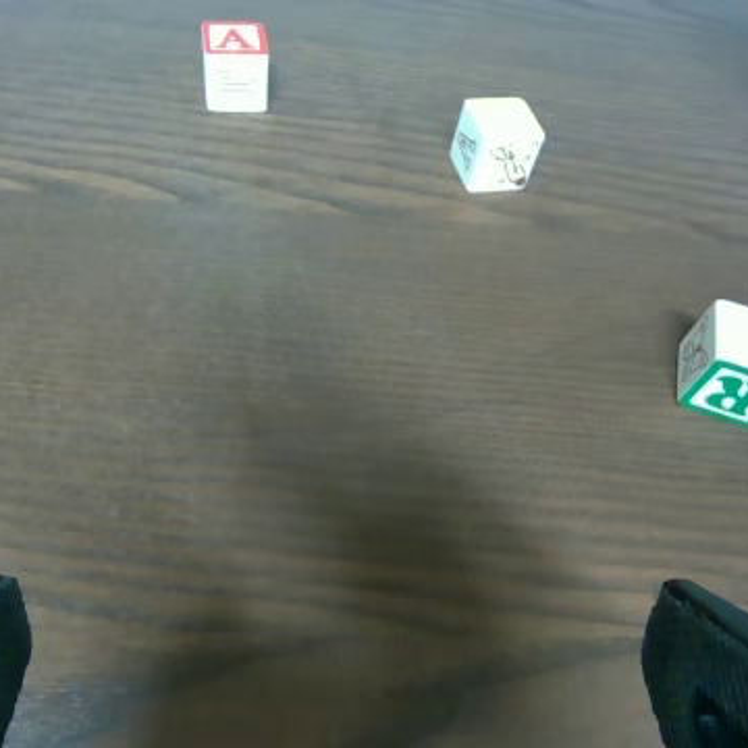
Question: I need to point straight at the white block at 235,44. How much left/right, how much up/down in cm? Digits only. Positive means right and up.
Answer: -4.4, 7.3

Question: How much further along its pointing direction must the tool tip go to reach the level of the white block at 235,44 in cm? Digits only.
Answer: 27.7

